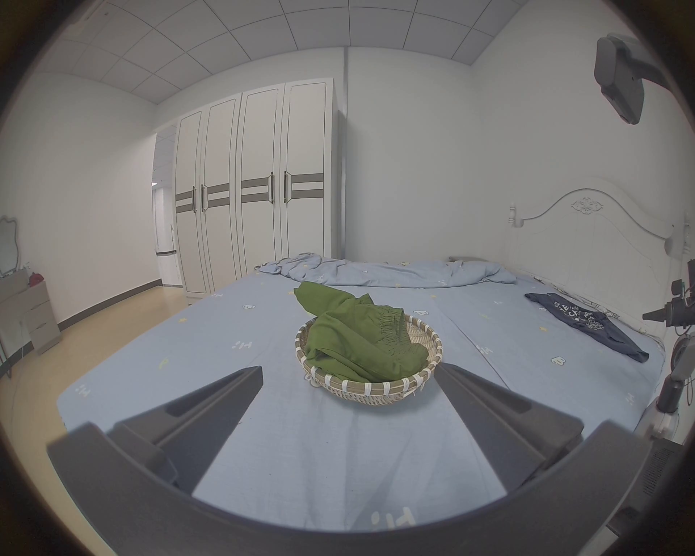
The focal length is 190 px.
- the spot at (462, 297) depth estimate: 75.2 centimeters
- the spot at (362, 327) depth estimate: 41.2 centimeters
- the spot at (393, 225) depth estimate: 183.6 centimeters
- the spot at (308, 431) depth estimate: 22.2 centimeters
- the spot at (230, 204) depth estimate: 132.9 centimeters
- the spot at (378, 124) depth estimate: 153.1 centimeters
